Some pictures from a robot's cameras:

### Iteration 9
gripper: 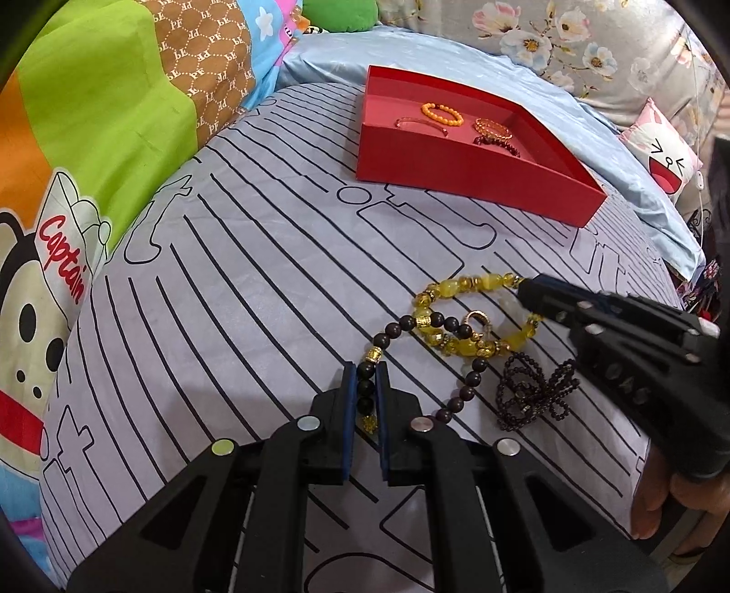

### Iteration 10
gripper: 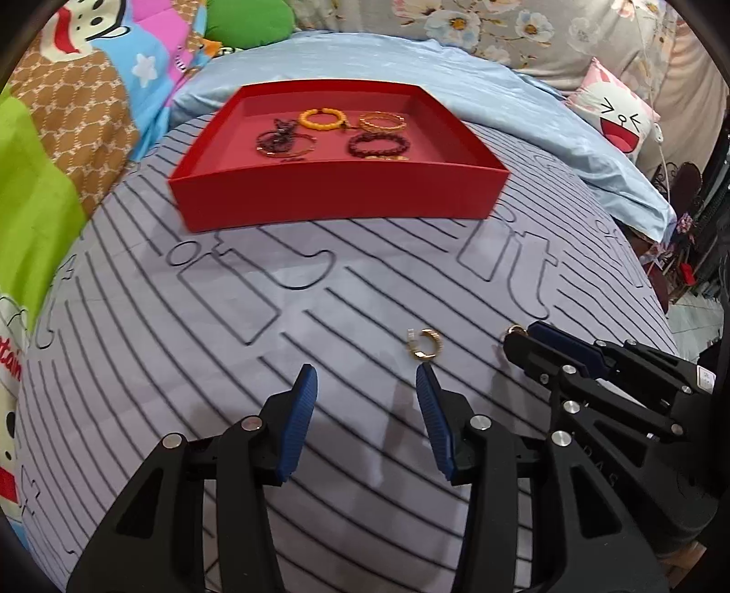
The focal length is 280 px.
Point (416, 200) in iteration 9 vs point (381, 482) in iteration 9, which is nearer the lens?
The closer one is point (381, 482) in iteration 9.
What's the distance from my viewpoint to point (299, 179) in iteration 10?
The camera is 15.8 cm from point (299, 179) in iteration 10.
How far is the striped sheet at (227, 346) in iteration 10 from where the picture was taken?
Roughly 13.7 cm.
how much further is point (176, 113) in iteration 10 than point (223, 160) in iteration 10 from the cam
That's about 7.4 cm.
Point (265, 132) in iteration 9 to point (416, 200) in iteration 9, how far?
Estimated: 17.1 cm.
